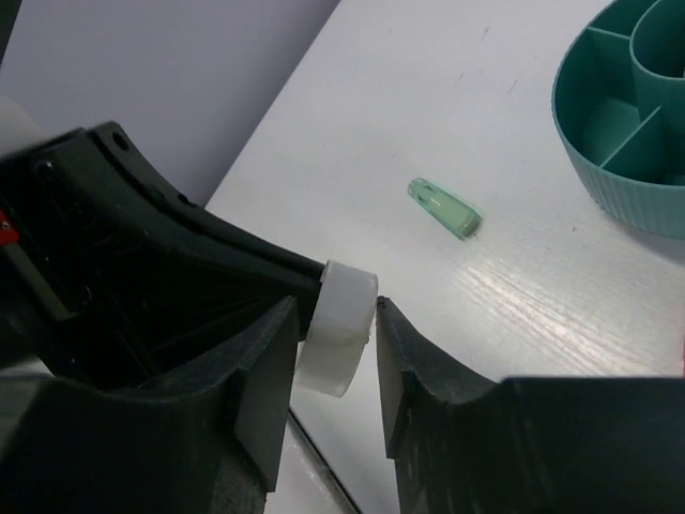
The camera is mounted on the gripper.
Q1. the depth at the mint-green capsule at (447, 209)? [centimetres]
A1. ~38 centimetres

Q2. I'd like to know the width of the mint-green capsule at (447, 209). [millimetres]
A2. ~25 millimetres

